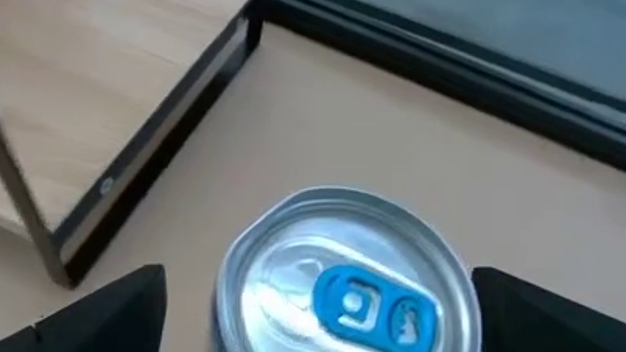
Question: So is the spot at pixel (388, 35) further from the camera than 30 inches, would you say?
Answer: no

Question: I'd like the distance from the camera to the spot at pixel (145, 128). I need it in inches. A rough figure will do. Leave out the unit.
Answer: 9

Question: What is the depth separation between the spot at pixel (95, 310) and the spot at pixel (586, 114), the farther of the two? I need it in inches. A rough figure will do. Leave out the unit.
Answer: 10

Question: Distance of the spot at pixel (497, 335) from camera < 1.9 inches?
Answer: no

